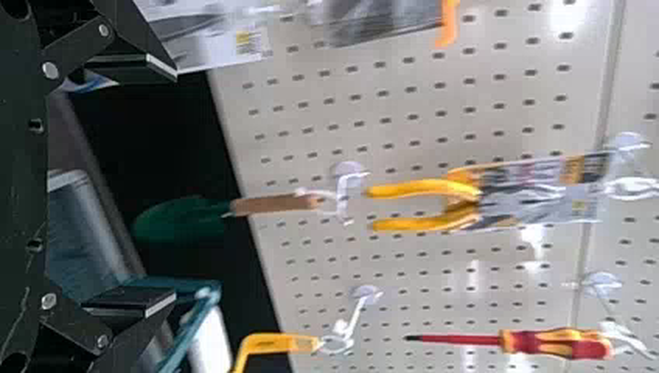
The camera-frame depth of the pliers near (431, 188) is 11.2 inches.
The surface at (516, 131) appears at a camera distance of 14.0 inches.
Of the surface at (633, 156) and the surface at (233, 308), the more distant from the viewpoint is the surface at (233, 308).
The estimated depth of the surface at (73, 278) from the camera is 14.2 inches.
